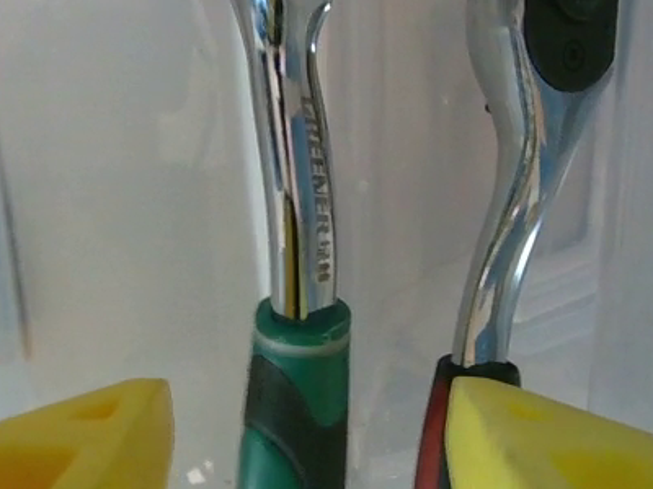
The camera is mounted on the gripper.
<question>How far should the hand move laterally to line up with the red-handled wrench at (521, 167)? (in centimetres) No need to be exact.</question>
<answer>For the red-handled wrench at (521, 167): 4 centimetres right.</answer>
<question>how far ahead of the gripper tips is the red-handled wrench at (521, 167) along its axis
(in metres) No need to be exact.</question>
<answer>It's 0.03 metres.</answer>
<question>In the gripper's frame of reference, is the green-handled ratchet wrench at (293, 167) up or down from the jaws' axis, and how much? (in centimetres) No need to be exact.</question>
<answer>The gripper should go 3 centimetres up.</answer>
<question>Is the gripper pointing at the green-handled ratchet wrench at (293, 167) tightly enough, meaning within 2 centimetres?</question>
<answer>No.</answer>
